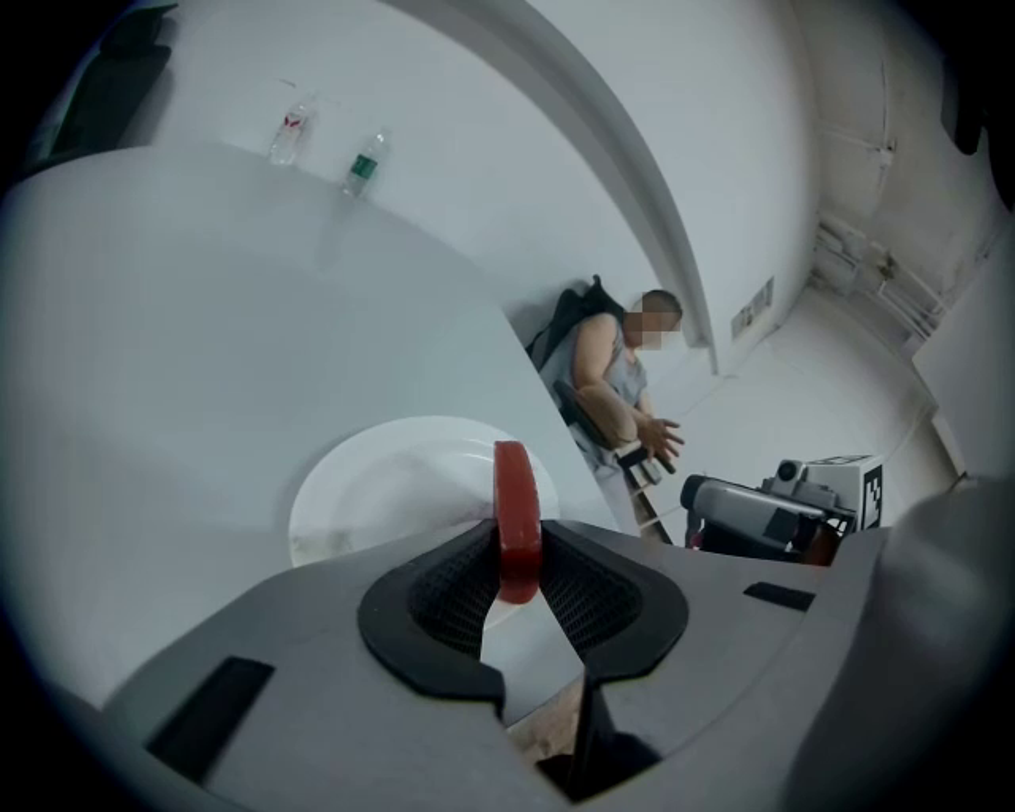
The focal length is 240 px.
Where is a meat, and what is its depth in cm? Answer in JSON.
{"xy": [516, 514], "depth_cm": 9.3}
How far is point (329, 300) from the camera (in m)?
0.17
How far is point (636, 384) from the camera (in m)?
0.92
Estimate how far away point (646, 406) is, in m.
0.97
